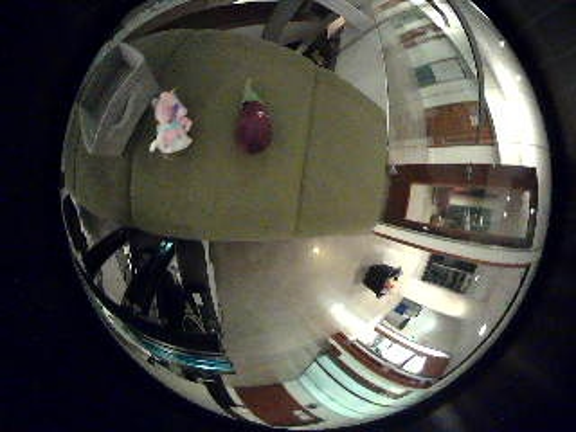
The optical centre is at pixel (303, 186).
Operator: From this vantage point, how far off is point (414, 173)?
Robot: 1.37 m
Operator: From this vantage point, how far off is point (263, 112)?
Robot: 0.29 m
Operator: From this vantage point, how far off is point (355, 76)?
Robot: 2.29 m
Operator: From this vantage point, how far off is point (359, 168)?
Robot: 0.62 m
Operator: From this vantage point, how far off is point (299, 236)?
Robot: 0.48 m
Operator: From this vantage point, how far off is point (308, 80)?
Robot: 0.45 m
